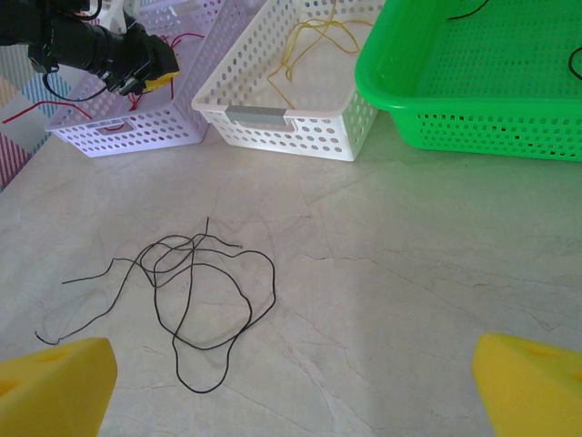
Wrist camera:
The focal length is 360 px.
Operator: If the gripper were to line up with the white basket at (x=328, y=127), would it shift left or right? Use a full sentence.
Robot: Relative to the end effector, the white basket at (x=328, y=127) falls on the right.
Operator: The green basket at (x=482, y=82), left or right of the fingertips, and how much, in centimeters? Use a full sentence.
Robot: Centering the tool tip on the green basket at (x=482, y=82) calls for a sideways translation of 21.7 centimeters to the right.
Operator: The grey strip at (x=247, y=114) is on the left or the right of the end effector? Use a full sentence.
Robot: Compared with the jaws, the grey strip at (x=247, y=114) is off to the left.
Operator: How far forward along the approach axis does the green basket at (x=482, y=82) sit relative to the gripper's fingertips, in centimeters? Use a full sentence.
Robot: The forward offset of the green basket at (x=482, y=82) from the gripper's fingertips along the gripper's pointing direction is 35.9 centimeters.
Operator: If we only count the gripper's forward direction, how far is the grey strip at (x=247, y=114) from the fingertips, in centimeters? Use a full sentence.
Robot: In the pointing direction, the distance still to close between the jaws and the grey strip at (x=247, y=114) is 33.0 centimeters.
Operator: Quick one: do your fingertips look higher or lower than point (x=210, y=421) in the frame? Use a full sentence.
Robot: The fingertips are higher in the frame.
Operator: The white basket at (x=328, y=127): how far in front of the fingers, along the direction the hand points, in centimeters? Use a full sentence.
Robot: Looking down the gripper's axis, the fingertips are behind the white basket at (x=328, y=127) by 29.8 centimeters.
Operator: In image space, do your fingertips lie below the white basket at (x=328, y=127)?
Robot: Yes.
